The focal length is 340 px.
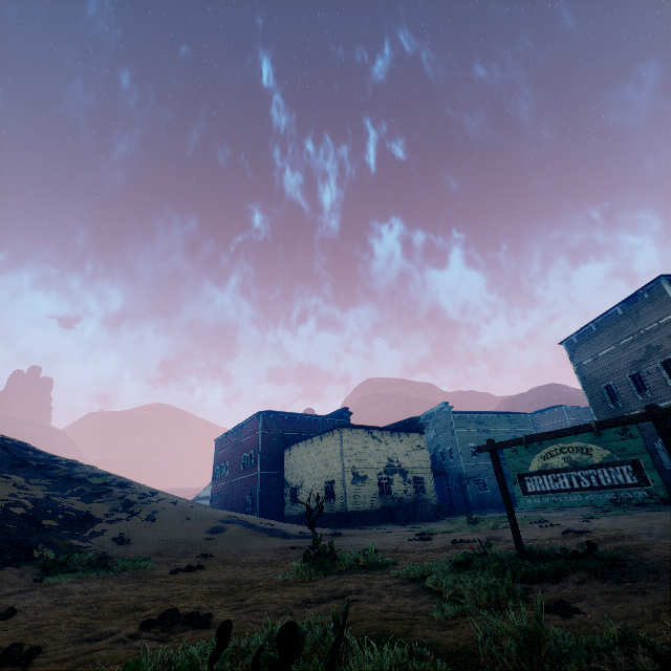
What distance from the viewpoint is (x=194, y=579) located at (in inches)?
290

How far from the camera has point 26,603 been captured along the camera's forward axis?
6.28 meters

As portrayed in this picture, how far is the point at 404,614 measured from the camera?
388 cm

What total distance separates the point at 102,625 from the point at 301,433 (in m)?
34.2

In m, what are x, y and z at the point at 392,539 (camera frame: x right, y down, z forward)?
(2.13, 7.60, 12.51)

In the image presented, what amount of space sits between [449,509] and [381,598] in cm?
2974

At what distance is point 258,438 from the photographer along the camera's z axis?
3522 cm

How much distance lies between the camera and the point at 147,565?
970 cm

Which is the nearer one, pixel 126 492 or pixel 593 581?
pixel 593 581

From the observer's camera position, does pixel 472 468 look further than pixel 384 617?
Yes

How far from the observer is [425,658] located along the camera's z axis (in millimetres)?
2738

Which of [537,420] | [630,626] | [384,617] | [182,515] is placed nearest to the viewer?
[630,626]

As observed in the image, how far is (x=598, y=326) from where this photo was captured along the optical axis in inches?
876

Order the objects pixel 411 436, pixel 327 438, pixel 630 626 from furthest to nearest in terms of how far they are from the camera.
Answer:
pixel 411 436, pixel 327 438, pixel 630 626

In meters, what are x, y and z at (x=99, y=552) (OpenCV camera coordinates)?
(-8.23, 7.54, 11.68)

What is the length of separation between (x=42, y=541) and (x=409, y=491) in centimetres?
2458

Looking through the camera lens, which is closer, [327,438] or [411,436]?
[327,438]

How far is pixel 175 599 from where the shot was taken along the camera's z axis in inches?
225

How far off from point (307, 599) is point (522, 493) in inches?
176

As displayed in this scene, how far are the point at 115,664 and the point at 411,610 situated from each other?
3.15 m

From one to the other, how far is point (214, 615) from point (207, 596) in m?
1.44

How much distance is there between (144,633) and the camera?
12.9ft

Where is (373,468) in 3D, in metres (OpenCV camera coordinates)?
(3.13, 10.86, 27.47)
